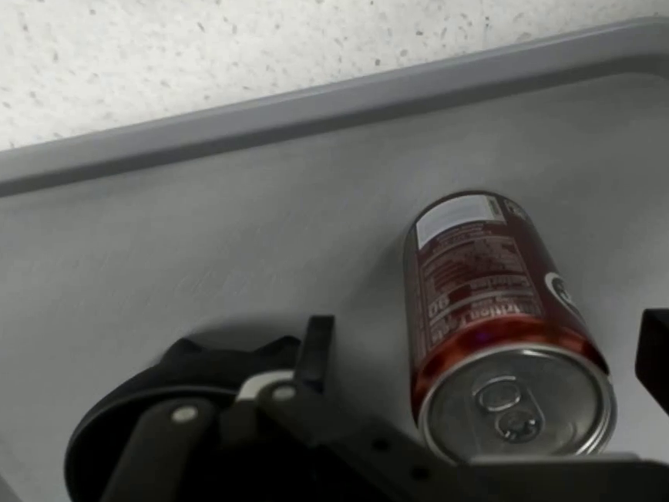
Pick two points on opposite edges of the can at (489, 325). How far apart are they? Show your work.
Physical span ≈ 5.3 cm
Opposite edges: (408, 330), (583, 321)
Apparent span = √((583 - 408)² + (330 - 321)²) = 175 px
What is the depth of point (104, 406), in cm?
21.0
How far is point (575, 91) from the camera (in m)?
0.212
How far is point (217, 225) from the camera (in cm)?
24.0
